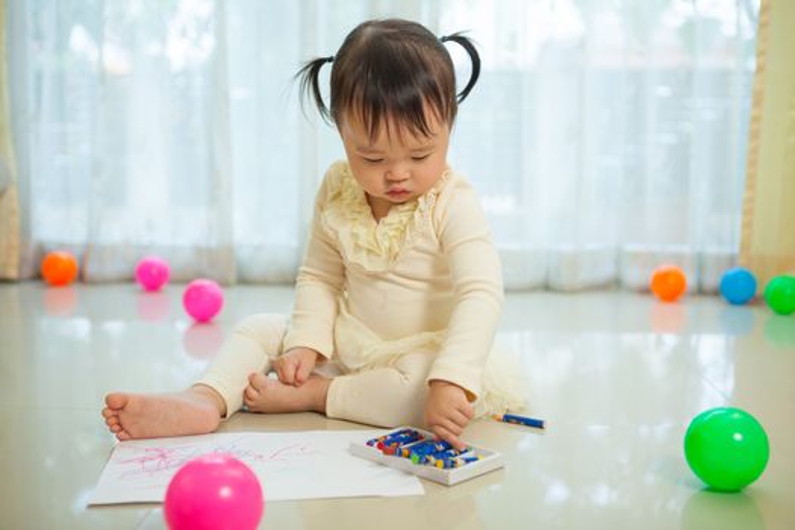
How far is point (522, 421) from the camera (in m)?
1.23
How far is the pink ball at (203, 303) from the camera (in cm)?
197.0
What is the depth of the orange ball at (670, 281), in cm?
231.4
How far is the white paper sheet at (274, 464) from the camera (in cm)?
103.5
